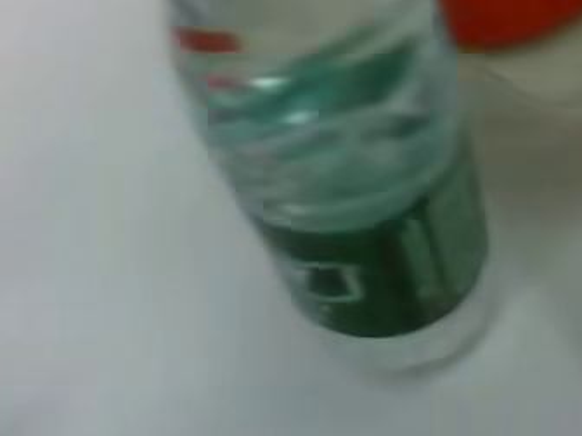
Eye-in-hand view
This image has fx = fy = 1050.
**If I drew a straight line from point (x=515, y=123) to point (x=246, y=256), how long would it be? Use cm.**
Approximately 9.5 centimeters

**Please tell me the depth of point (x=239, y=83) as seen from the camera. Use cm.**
Approximately 20.1 centimeters

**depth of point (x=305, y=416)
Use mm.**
Approximately 297 millimeters

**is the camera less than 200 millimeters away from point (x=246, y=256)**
No

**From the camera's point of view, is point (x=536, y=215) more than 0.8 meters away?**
No

